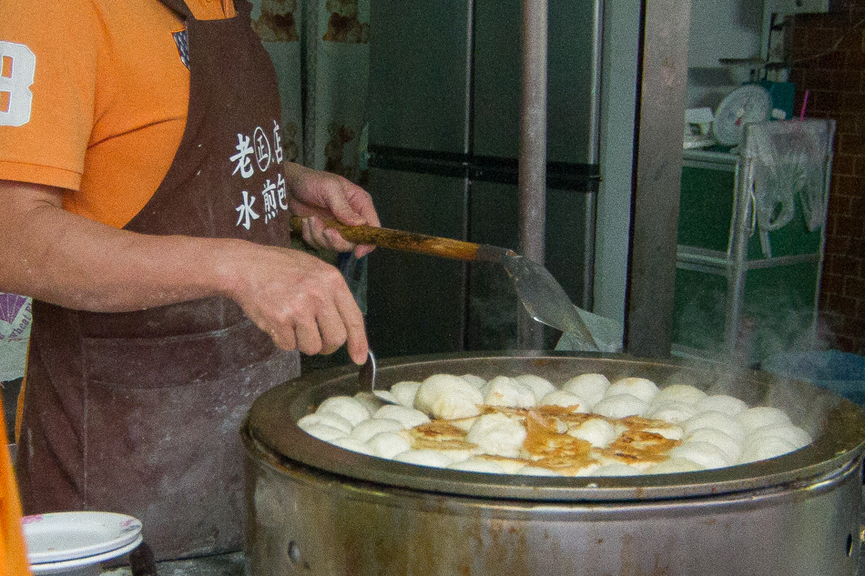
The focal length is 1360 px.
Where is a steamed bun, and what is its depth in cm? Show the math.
Pixel: (448, 398)
Edges: (416, 394), (483, 401)
Span in the image = √((483 − 416)² + (401 − 394)²) = 67 px
Real span ≈ 8.0 cm
Depth = focal length × real span ÷ span in the image = 1360 × 8.0 ÷ 67 = 162.4 cm
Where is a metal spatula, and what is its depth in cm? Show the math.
Pixel: (515, 265)
Edges: (291, 218), (597, 344)
Span in the image = √((597 − 291)² + (344 − 218)²) = 331 px
Real span ≈ 40.2 cm
Depth = focal length × real span ÷ span in the image = 1360 × 40.2 ÷ 331 = 165.2 cm
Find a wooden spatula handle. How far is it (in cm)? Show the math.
Pixel: (401, 239)
Edges: (291, 221), (477, 254)
Span in the image = √((477 − 291)² + (254 − 221)²) = 189 px
Real span ≈ 23.4 cm
Depth = focal length × real span ÷ span in the image = 1360 × 23.4 ÷ 189 = 168.4 cm
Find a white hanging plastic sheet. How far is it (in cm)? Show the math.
Pixel: (787, 174)
Edges: (770, 256), (792, 121)
Span in the image = √((792 − 770)² + (256 − 121)²) = 137 px
Real span ≈ 39.6 cm
Depth = focal length × real span ÷ span in the image = 1360 × 39.6 ÷ 137 = 393.1 cm
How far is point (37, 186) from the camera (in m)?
1.542
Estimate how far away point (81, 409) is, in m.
1.735
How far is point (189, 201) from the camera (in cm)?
173.8
